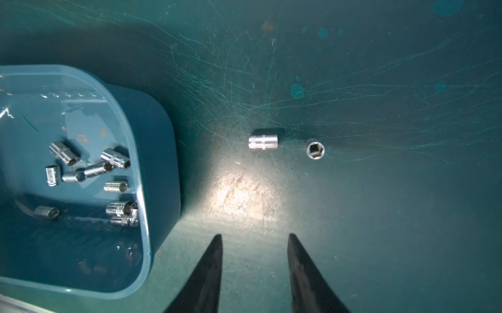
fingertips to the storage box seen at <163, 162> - 9.9 cm
